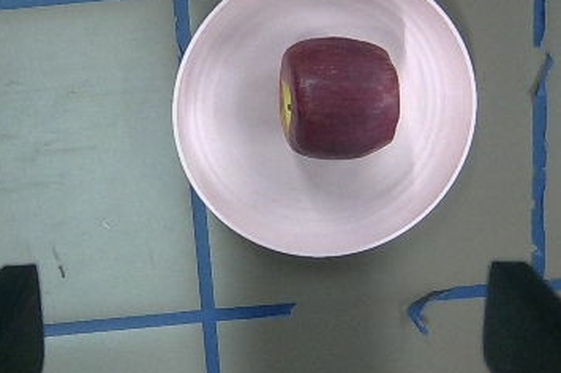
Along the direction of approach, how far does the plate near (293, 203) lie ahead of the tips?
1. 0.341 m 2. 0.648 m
1.
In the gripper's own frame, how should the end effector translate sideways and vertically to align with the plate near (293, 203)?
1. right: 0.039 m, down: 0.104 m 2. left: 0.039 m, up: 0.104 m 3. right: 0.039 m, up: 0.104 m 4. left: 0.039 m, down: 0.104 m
1.
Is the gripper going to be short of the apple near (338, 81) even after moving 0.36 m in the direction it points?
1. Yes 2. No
2.
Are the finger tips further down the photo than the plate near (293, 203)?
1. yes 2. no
1.
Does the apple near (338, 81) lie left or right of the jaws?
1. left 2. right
2.
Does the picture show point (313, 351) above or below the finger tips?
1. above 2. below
2.
